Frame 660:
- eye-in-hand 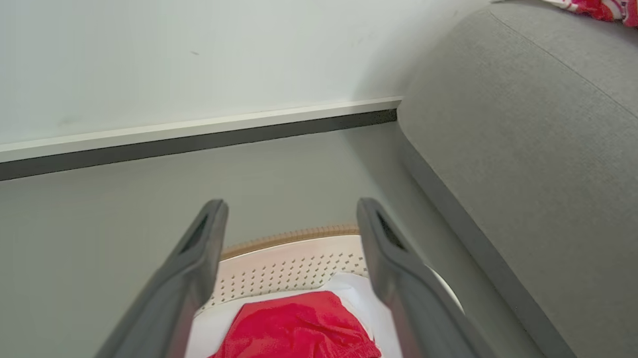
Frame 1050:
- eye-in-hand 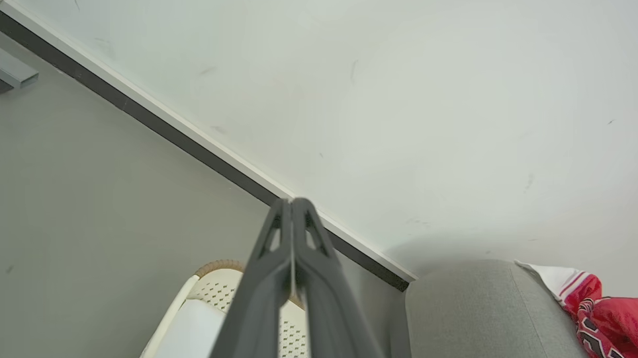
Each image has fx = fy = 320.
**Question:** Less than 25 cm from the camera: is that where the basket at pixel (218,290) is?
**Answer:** no

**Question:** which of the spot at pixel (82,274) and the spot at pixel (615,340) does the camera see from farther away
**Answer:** the spot at pixel (615,340)

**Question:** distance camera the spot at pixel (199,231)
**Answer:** around 61.3 cm

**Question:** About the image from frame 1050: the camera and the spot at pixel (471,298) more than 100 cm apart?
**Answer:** no

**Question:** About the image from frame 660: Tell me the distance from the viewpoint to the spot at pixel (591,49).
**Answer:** around 40.5 cm

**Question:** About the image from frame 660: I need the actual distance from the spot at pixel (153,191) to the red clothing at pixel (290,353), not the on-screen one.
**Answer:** around 35.4 cm

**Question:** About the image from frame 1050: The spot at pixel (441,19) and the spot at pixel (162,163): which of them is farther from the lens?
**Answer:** the spot at pixel (162,163)

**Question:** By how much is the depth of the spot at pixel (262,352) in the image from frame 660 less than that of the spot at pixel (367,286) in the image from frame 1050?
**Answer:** 52.4 cm

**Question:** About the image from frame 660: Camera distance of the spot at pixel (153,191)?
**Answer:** around 53.1 cm

